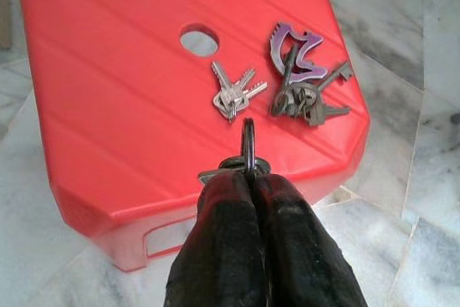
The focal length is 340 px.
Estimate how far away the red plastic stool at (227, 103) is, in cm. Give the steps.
Physical size ≈ 25.5 cm
Opposite edges: (41, 133), (357, 83)
Apparent size = √((357 - 41)² + (133 - 83)²) = 320 px
Depth = focal length × physical size / apparent size = 340 × 25.5 / 320 = 27.1 cm
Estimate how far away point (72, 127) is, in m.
0.24
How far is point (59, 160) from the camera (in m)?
0.24
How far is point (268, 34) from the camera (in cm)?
28.4
